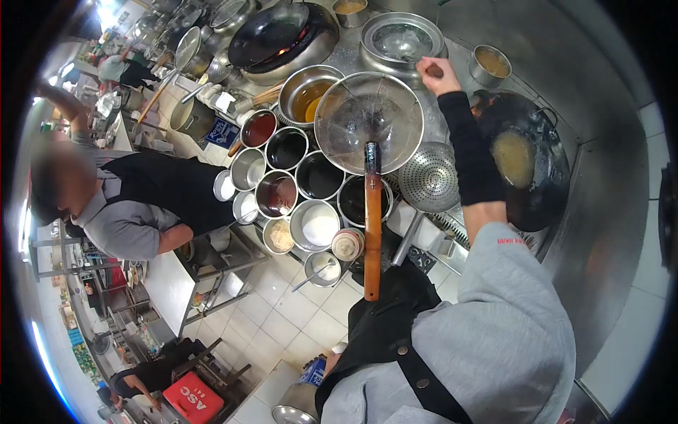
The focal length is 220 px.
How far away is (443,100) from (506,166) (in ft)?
1.410

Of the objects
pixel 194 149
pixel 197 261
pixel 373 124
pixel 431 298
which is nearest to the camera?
pixel 431 298

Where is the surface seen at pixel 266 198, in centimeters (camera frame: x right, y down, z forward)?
(-27.2, -6.5, 72.3)

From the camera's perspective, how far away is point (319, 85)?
67.9 centimetres

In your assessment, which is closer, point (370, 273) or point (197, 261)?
point (370, 273)

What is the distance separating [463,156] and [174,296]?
1420mm

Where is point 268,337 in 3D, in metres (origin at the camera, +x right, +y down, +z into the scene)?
(-0.724, 1.141, 1.742)

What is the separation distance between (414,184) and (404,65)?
0.464m

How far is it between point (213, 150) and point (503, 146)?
234.8 centimetres

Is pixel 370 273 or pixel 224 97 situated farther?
pixel 224 97

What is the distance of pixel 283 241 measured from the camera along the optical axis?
742 millimetres

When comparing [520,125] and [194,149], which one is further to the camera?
[194,149]

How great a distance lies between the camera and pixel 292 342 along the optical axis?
1.675 metres

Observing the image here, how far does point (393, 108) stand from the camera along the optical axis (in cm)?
55.3

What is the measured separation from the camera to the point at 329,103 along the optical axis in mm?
567

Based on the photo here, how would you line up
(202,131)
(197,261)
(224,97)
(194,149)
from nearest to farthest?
(224,97) < (197,261) < (202,131) < (194,149)

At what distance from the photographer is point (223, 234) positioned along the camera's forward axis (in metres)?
1.500

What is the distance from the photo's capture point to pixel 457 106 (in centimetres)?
35.9

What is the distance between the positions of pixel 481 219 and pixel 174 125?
2.022 m

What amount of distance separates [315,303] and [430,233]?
1212 millimetres

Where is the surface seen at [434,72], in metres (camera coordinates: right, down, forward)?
(0.192, -0.310, 0.360)

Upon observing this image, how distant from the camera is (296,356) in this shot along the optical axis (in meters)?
1.656

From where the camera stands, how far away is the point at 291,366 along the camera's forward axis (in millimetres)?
1631
